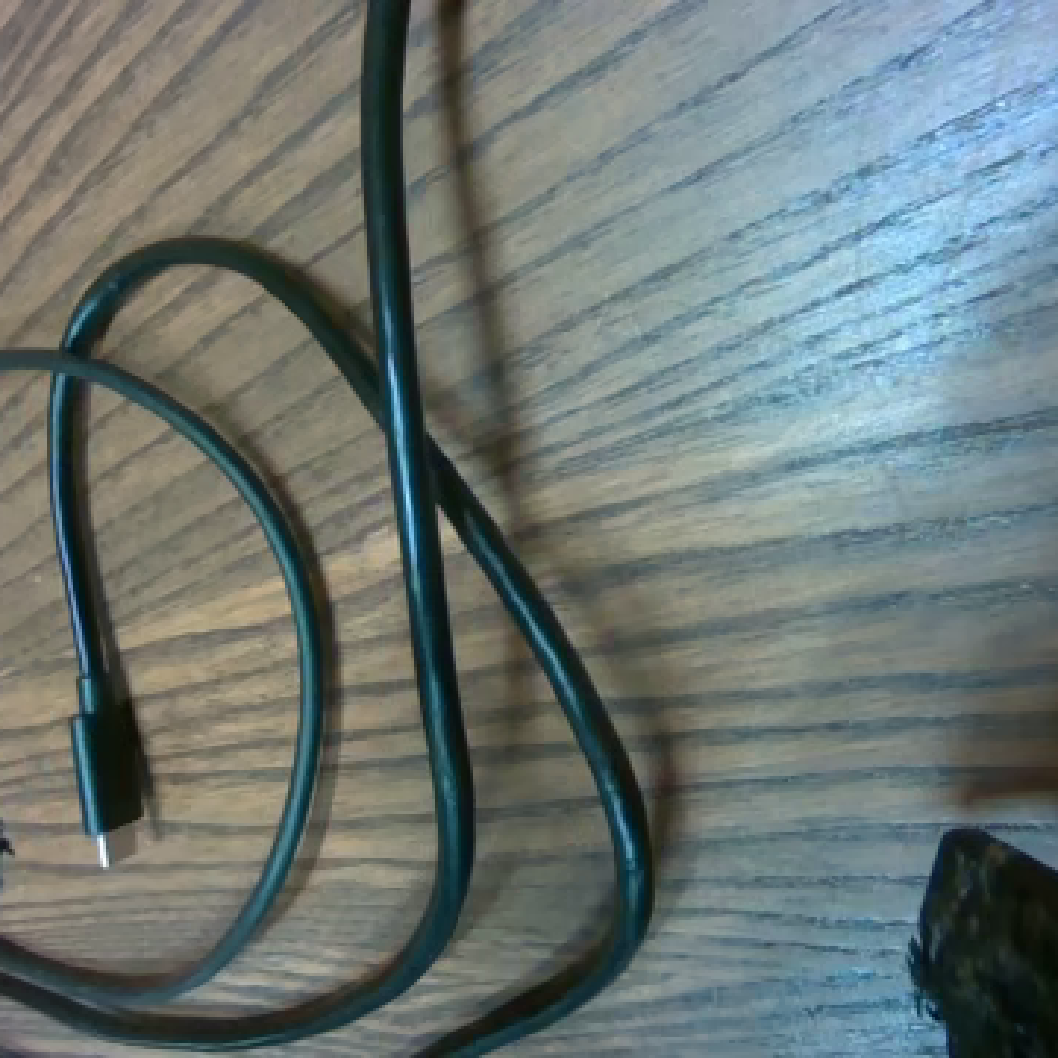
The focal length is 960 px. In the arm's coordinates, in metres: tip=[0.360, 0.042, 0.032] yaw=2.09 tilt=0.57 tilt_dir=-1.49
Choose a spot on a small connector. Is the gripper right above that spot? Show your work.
Small connector: at (104, 733)
Going straight down, the gripper lands at: (605, 740)
Gap right in the image ≈ -0.103 m
Gap up in the image ≈ -0.024 m
Image right, in the arm's axes = (cos(yaw), sin(yaw)) = (cos(2.09), sin(2.09)) = (-0.496, 0.868)
Image up, in the arm's axes = (-sin(yaw), cos(yaw)) = (-0.868, -0.496)
Move = gap right · image right + gap up · image up = -0.103 · (-0.496, 0.868) + (-0.024) · (-0.868, -0.496) = (0.072, -0.077) m
Target = tip + move = (0.360, 0.042) + (0.072, -0.077) = (0.432, -0.035) m
Distance to move = √(0.072² + (-0.077)²) = 0.105 m
Lined up (within 0.02 m)? 0.105 ≥ 0.02, so no
